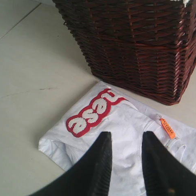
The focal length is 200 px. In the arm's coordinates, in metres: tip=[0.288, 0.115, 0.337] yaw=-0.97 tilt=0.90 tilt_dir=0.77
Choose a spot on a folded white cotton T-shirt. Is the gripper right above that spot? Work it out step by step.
Folded white cotton T-shirt: pixel (123, 118)
Spot straight below the gripper: (156, 191)
Gap right in the image ≈ -0.072 m
Gap up in the image ≈ 0.164 m
Image right, in the arm's axes = (cos(yaw), sin(yaw)) = (cos(-0.97), sin(-0.97)) = (0.565, -0.825)
Image up, in the arm's axes = (-sin(yaw), cos(yaw)) = (0.825, 0.565)
Move = gap right × image right + gap up × image up = -0.072 × (0.565, -0.825) + 0.164 × (0.825, 0.565) = (0.095, 0.152) m
New position = tip + move = (0.288, 0.115) + (0.095, 0.152) = (0.383, 0.267) m
Distance to move = √(0.095² + 0.152²) = 0.179 m
Lined up (within 0.02 m)? 0.179 ≥ 0.02, so no
